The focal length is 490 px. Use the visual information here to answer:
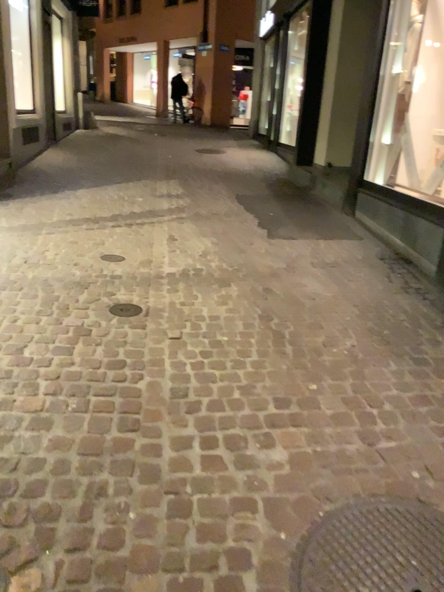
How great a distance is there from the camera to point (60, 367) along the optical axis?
92.1 inches

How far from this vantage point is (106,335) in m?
2.67

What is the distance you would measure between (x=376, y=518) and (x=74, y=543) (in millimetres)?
978

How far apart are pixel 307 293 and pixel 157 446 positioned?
1783 millimetres

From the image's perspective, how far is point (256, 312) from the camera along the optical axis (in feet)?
10.1

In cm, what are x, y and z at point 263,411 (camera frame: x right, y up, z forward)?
(19, -53, 213)

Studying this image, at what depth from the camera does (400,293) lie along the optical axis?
3.42m

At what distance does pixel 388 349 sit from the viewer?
8.80 feet

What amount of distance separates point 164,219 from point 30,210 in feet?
4.44

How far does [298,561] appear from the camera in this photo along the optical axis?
148 centimetres

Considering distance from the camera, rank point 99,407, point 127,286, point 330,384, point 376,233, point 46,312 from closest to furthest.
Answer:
point 99,407, point 330,384, point 46,312, point 127,286, point 376,233

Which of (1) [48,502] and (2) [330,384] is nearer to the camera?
(1) [48,502]

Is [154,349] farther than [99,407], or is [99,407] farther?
[154,349]

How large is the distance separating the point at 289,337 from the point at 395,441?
36.2 inches

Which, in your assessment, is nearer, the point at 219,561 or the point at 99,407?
the point at 219,561

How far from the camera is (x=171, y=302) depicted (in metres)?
3.14

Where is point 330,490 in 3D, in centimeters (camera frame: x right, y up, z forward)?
(39, -72, 174)

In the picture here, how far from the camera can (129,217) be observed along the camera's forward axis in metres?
4.95

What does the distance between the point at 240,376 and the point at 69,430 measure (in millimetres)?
842

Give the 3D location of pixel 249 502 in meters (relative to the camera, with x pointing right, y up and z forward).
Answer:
(0.10, -0.73, 1.68)

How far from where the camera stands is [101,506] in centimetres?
162

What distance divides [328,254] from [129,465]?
283 centimetres

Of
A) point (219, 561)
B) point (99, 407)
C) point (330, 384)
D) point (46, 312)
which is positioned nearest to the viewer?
point (219, 561)
